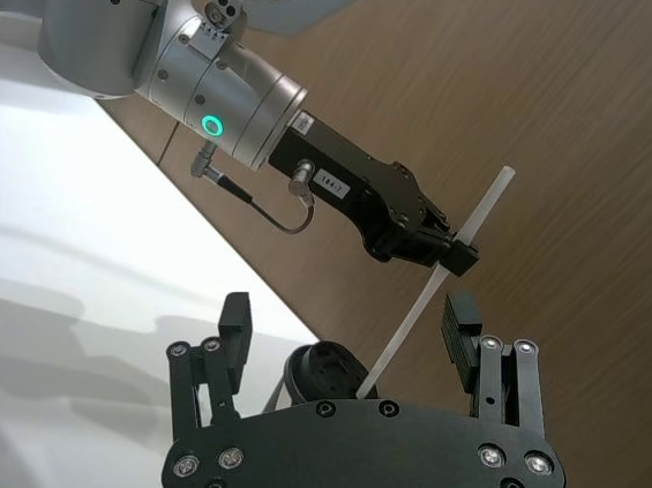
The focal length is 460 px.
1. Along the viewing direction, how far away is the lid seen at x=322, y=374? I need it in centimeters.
Somewhere near 37.3 centimeters.
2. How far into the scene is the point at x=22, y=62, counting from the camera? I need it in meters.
That's 0.780 meters.
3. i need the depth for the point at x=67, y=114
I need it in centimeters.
Roughly 72.4 centimeters from the viewpoint.
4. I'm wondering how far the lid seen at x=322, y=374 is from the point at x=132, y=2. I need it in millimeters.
Close to 289 millimeters.
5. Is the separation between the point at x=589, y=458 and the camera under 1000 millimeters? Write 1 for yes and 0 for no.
1
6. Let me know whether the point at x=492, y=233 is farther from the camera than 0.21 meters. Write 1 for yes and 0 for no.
1
